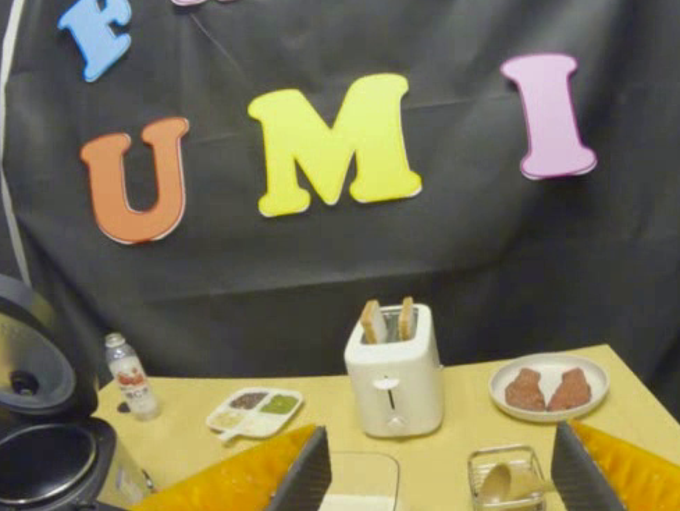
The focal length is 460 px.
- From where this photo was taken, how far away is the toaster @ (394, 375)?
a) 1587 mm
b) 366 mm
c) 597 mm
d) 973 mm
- c
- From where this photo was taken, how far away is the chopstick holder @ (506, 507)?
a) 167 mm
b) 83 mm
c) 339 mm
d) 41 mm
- c
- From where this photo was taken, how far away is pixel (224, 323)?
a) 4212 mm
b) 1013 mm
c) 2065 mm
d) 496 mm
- b
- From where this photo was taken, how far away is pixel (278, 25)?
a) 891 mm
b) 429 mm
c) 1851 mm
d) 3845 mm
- a
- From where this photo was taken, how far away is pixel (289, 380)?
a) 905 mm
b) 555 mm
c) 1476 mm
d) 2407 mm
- a
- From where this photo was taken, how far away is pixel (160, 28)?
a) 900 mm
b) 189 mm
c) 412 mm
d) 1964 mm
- a
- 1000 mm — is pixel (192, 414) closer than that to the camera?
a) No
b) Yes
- b
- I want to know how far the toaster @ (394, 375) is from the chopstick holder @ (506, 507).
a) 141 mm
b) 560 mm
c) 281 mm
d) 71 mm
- c
